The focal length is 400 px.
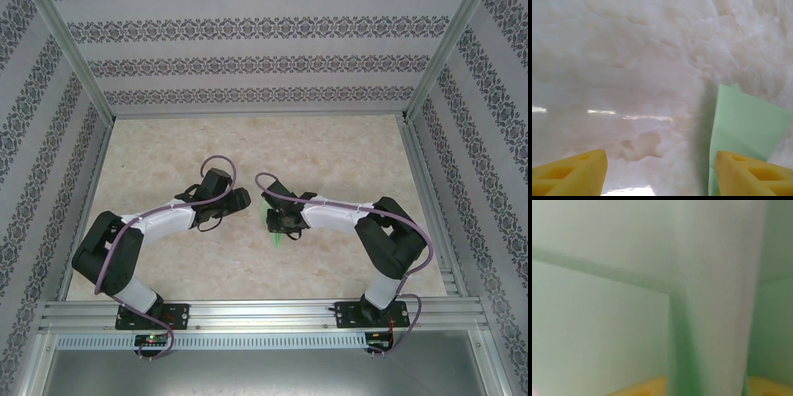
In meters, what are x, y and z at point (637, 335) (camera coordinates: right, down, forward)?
(-0.006, 0.009, 0.107)

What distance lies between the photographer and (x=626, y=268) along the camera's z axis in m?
0.103

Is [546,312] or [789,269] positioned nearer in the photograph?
[789,269]

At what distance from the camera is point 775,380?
0.329 ft

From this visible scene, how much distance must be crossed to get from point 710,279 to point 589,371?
0.142ft

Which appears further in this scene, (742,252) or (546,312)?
(546,312)

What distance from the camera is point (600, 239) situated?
0.103 m

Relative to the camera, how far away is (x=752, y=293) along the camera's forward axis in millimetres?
96

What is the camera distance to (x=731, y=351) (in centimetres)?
10.1

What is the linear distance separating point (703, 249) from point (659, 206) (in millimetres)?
15

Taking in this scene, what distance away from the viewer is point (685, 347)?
0.341 feet

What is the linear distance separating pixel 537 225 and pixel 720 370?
6.1cm

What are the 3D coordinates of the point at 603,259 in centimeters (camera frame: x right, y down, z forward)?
(-1.5, -1.0, 10.4)

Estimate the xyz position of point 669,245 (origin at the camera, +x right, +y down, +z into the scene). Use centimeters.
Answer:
(0.2, -1.3, 9.9)

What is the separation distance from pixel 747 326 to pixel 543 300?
5.6 cm

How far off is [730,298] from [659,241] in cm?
2.2

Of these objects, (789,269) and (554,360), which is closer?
(789,269)

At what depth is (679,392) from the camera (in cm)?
10.6

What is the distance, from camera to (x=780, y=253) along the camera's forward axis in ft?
0.299

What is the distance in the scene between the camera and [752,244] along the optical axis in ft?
0.303

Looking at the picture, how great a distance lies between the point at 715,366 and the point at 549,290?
1.92 inches
